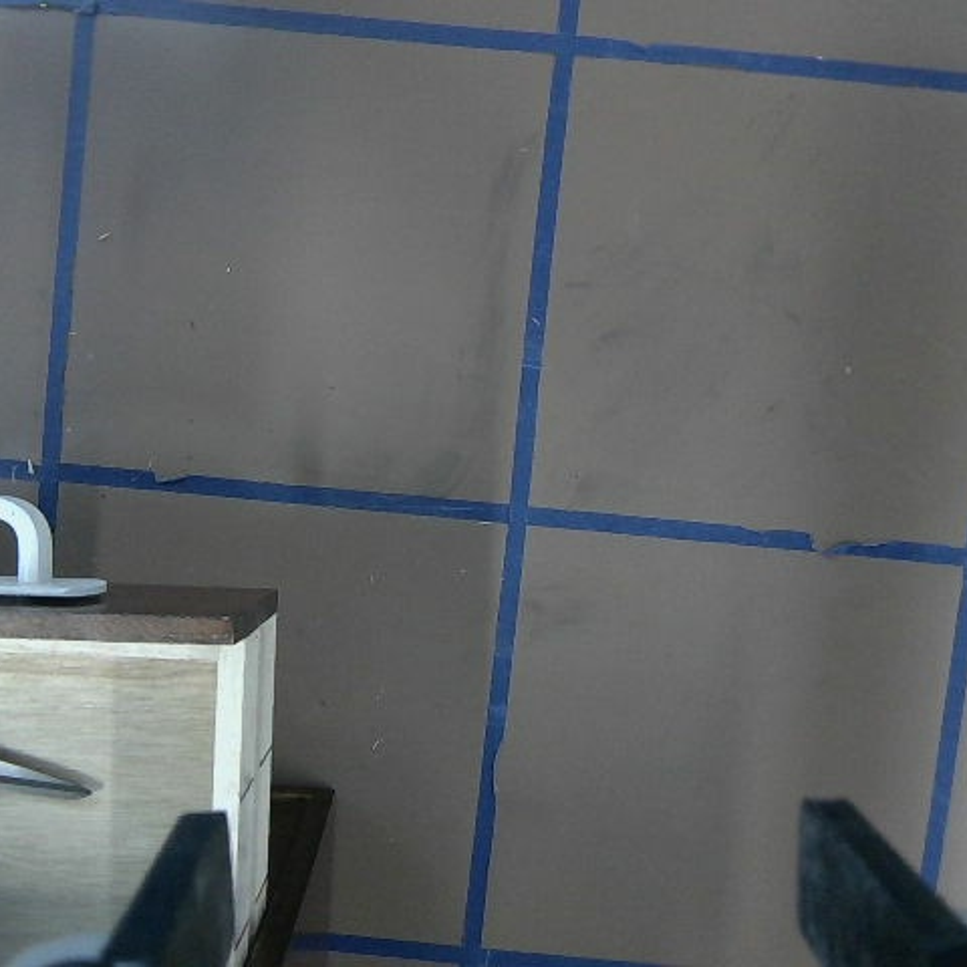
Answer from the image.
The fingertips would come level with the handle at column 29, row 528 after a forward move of 9 inches.
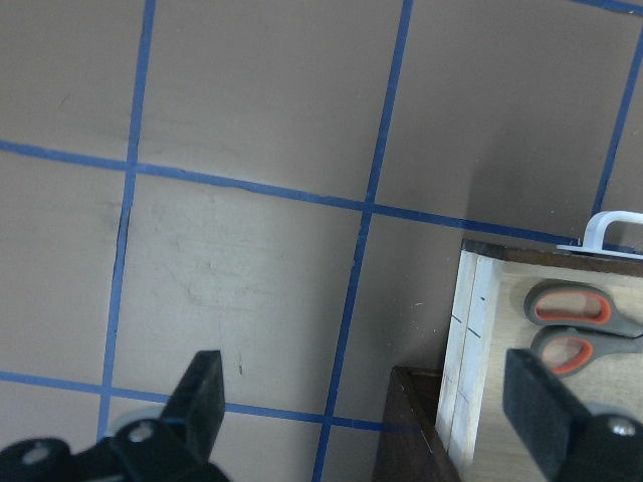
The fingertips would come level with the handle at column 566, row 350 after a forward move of 8 inches.
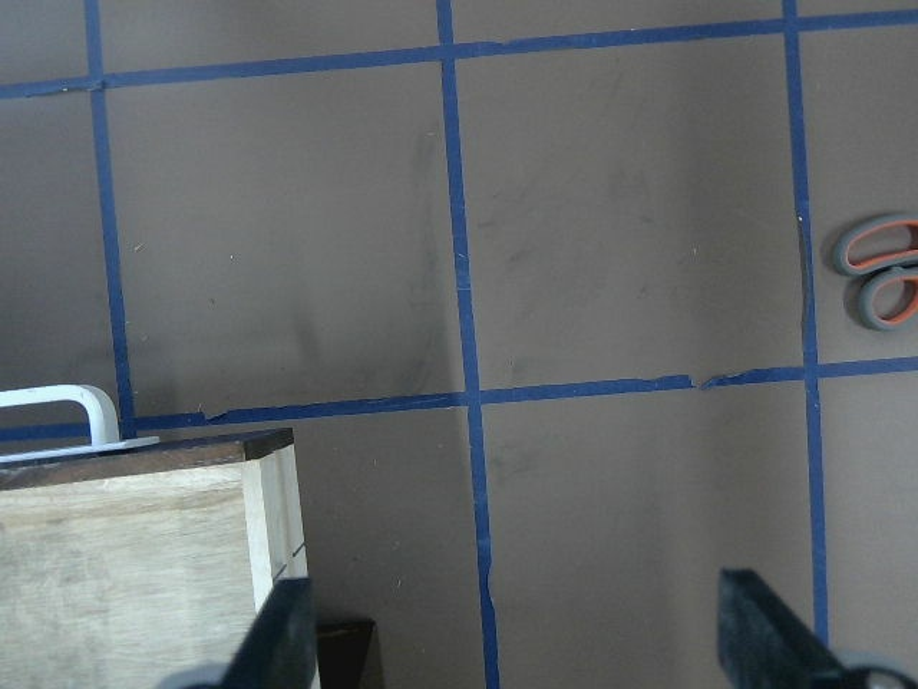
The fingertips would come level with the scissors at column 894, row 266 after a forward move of 12 inches.
